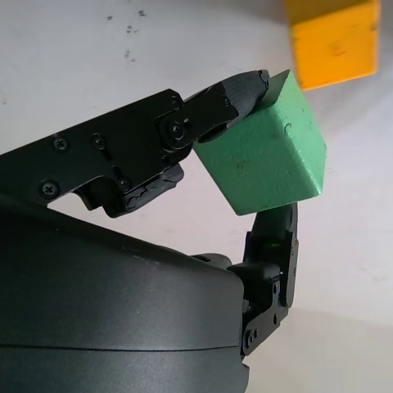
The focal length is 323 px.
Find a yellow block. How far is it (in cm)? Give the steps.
Location: (335, 43)
Endpoints: (292, 44), (377, 44)
Size in pixels = 377 - 292 = 85 px
True size ≈ 5.0 cm
Depth = focal length · true size / size in pixels = 323 · 5.0 / 85 = 19.0 cm
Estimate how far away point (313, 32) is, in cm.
18.7
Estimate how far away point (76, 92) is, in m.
0.35
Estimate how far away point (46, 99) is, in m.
0.36
